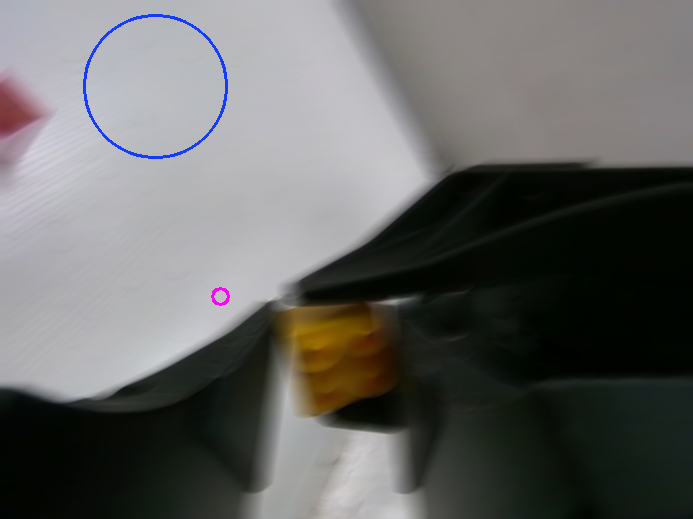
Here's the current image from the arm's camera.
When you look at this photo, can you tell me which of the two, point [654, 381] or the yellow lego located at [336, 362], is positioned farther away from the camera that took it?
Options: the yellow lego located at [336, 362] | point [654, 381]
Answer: the yellow lego located at [336, 362]
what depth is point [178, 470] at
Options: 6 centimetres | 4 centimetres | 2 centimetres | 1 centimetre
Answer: 6 centimetres
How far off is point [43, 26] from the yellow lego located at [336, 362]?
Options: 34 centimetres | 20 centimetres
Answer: 34 centimetres
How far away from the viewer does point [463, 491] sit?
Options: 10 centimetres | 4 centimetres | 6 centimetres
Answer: 6 centimetres
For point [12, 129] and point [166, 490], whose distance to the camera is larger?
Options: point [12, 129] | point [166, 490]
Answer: point [12, 129]
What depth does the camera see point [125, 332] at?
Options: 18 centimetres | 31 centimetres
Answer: 31 centimetres
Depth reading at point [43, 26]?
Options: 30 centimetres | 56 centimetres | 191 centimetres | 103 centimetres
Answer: 30 centimetres
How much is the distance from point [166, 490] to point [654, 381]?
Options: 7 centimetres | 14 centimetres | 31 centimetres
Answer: 7 centimetres
